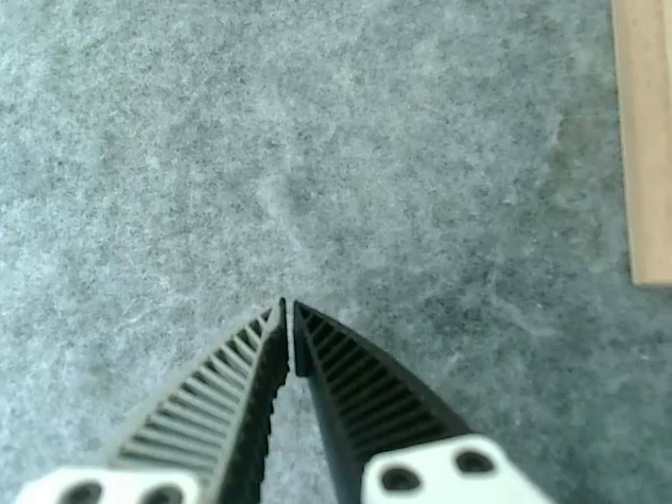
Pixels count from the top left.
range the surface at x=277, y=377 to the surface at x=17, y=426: 4.1 inches.
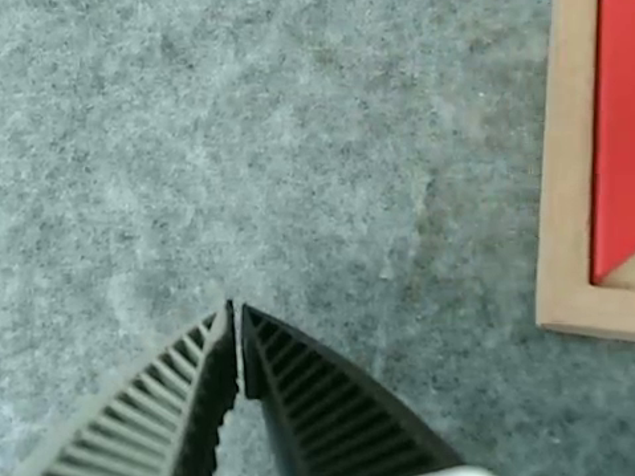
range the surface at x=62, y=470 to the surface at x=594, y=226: 4.9 inches.
